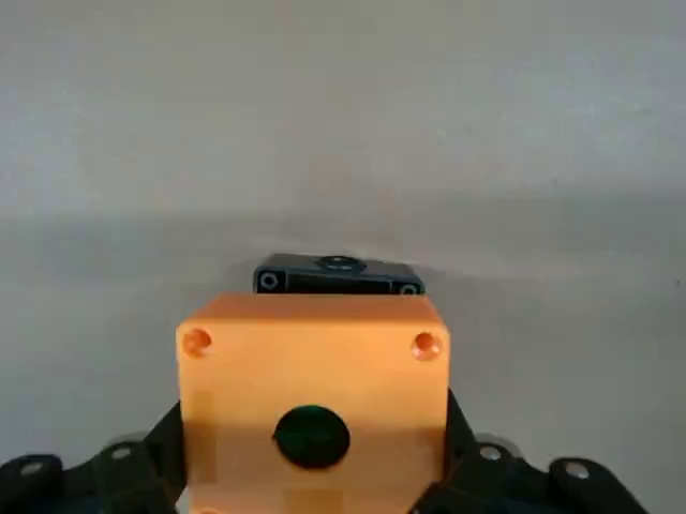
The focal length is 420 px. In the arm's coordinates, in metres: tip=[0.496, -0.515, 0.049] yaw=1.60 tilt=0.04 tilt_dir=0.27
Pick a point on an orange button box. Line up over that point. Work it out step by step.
Orange button box: pixel (310, 352)
Spot straight below the gripper: (322, 397)
Error right in the image ≈ -0.001 m
Error up in the image ≈ 0.033 m
Image right, in the arm's axes = (cos(yaw), sin(yaw)) = (cos(1.60), sin(1.60)) = (-0.029, 1.000)
Image up, in the arm's axes = (-sin(yaw), cos(yaw)) = (-1.000, -0.029)
Move = error right × image right + error up × image up = -0.001 × (-0.029, 1.000) + 0.033 × (-1.000, -0.029) = (-0.033, -0.002) m
New position = tip + move = (0.496, -0.515) + (-0.033, -0.002) = (0.463, -0.517) m
Distance to move = √((-0.033)² + (-0.002)²) = 0.033 m
Already lined up (within 0.02 m)? 0.033 ≥ 0.02, so no
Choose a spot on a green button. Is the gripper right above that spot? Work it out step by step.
Green button: pixel (310, 437)
Spot straight below the gripper: (322, 397)
Error right in the image ≈ -0.001 m
Error up in the image ≈ 0.008 m, after correcting for the viewing angle (in raw pixels, the point is below the landing spot)
Image right, in the arm's axes = (cos(yaw), sin(yaw)) = (cos(1.60), sin(1.60)) = (-0.029, 1.000)
Image up, in the arm's axes = (-sin(yaw), cos(yaw)) = (-1.000, -0.029)
Move = error right × image right + error up × image up = -0.001 × (-0.029, 1.000) + 0.008 × (-1.000, -0.029) = (-0.008, -0.001) m
New position = tip + move = (0.496, -0.515) + (-0.008, -0.001) = (0.488, -0.516) m
Distance to move = √((-0.008)² + (-0.001)²) = 0.008 m
Lined up (within 0.02 m)? 0.008 < 0.02, so yes
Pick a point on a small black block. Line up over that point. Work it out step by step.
Small black block: pixel (338, 277)
Spot straight below the gripper: (322, 397)
Error right in the image ≈ 0.006 m
Error up in the image ≈ 0.042 m
Image right, in the arm's axes = (cos(yaw), sin(yaw)) = (cos(1.60), sin(1.60)) = (-0.029, 1.000)
Image up, in the arm's axes = (-sin(yaw), cos(yaw)) = (-1.000, -0.029)
Move = error right × image right + error up × image up = 0.006 × (-0.029, 1.000) + 0.042 × (-1.000, -0.029) = (-0.042, 0.005) m
New position = tip + move = (0.496, -0.515) + (-0.042, 0.005) = (0.454, -0.510) m
Distance to move = √((-0.042)² + 0.005²) = 0.042 m
Already lined up (within 0.02 m)? 0.042 ≥ 0.02, so no
